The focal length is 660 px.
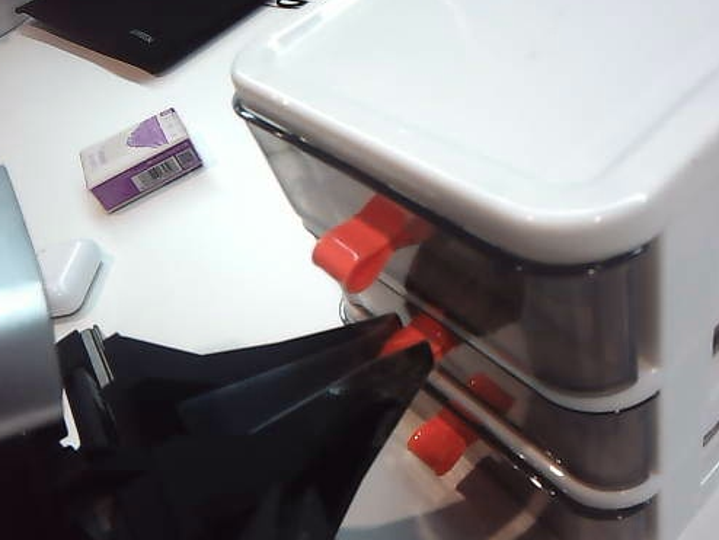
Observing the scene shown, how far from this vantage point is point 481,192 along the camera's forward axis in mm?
121

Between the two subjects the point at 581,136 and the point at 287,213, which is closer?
the point at 581,136

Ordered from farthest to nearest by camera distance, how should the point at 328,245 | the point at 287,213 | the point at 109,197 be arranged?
the point at 109,197 → the point at 287,213 → the point at 328,245

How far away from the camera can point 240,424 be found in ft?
0.560

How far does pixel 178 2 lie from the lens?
64.8 cm

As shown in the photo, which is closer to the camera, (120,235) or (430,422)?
(430,422)

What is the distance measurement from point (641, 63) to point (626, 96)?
11mm

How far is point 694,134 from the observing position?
11.5 cm

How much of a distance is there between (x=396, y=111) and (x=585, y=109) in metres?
0.041

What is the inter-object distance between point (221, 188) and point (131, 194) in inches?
2.67

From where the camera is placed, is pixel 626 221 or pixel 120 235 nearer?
pixel 626 221

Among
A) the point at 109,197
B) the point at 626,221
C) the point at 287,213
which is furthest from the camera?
the point at 109,197

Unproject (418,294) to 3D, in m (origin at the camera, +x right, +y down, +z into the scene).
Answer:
(0.016, 0.007, 0.183)

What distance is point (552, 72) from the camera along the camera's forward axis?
14.1 centimetres

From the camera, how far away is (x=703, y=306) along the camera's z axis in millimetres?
143

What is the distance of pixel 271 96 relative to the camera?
172 millimetres

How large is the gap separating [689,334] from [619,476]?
0.048 metres

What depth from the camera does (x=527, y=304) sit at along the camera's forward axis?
0.132 metres

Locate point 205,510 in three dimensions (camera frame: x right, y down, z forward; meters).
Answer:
(-0.033, 0.052, 0.146)

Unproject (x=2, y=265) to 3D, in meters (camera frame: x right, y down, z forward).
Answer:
(-0.061, -0.001, 0.113)

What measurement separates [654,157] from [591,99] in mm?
22

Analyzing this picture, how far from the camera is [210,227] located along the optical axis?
0.416 metres

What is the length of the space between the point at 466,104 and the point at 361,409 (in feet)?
0.292
